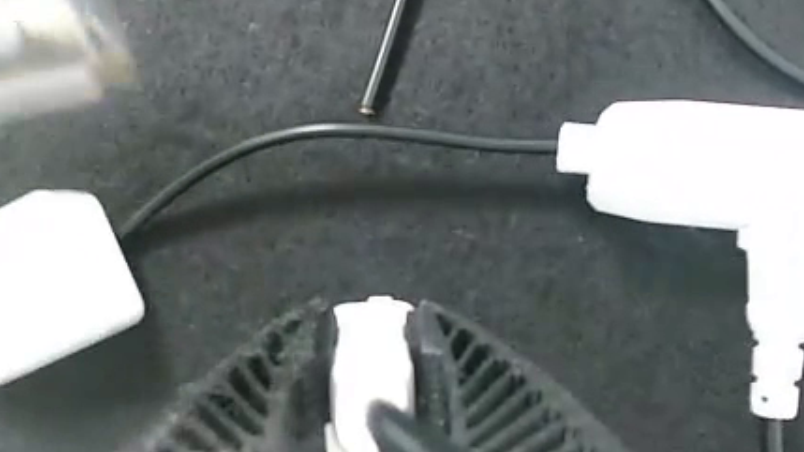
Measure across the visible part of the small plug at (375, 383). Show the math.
Actual size ~ 1.2 cm
Endpoints: (330, 383), (413, 383)
Apparent size = 413 - 330 = 83 px
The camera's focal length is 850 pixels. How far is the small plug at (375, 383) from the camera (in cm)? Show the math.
Depth = focal length * actual size / apparent size = 850 * 1.2 / 83 = 12.3 cm
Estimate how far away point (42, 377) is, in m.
0.188
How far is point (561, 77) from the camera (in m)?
0.194
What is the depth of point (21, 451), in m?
0.185
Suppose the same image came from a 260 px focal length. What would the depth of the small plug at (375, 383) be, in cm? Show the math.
Depth = focal length * actual size / apparent size = 260 * 1.2 / 83 = 3.8 cm
